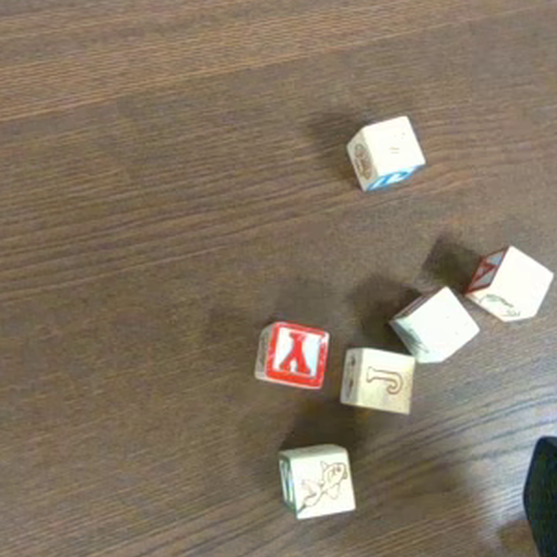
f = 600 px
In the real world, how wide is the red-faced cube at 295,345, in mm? 35
